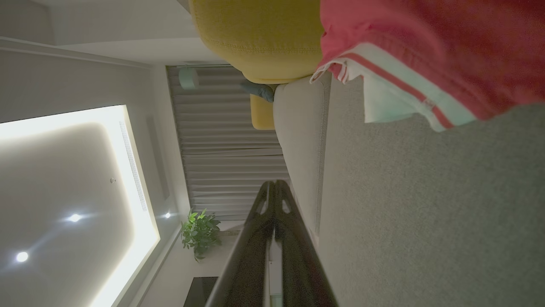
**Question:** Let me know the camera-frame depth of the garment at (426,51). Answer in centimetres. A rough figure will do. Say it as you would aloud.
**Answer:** Nine centimetres

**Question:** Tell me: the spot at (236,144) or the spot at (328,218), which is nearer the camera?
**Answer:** The spot at (328,218)

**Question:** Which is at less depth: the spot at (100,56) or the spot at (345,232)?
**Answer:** The spot at (345,232)

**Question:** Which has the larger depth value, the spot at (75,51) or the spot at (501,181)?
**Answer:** The spot at (75,51)

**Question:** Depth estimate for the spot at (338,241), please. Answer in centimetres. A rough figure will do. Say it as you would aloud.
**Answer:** Thirty-four centimetres

